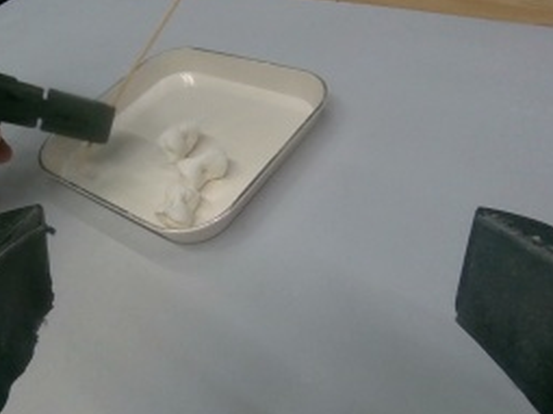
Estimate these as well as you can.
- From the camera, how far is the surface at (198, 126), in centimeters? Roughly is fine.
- 31cm
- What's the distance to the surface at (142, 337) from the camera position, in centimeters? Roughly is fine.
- 21cm
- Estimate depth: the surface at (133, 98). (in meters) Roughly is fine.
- 0.34m
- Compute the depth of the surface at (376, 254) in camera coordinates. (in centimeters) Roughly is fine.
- 23cm
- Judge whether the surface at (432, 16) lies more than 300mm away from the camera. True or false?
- true
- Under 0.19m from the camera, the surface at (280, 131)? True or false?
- false
